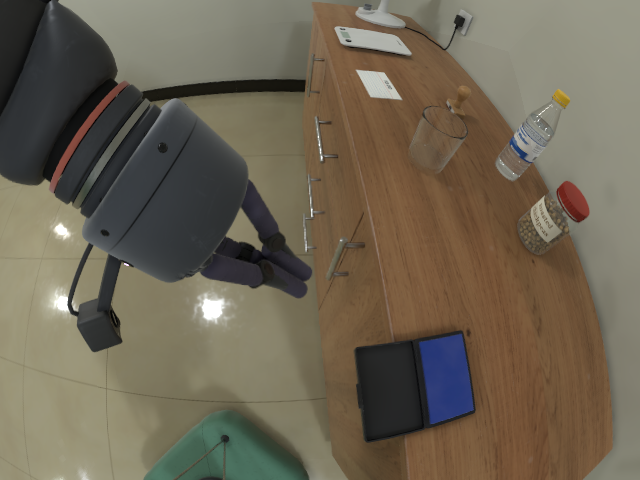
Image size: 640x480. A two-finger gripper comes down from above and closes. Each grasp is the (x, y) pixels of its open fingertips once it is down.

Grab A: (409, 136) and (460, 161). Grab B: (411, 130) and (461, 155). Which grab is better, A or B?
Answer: B

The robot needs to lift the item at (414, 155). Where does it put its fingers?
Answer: [[415, 121], [462, 148]]

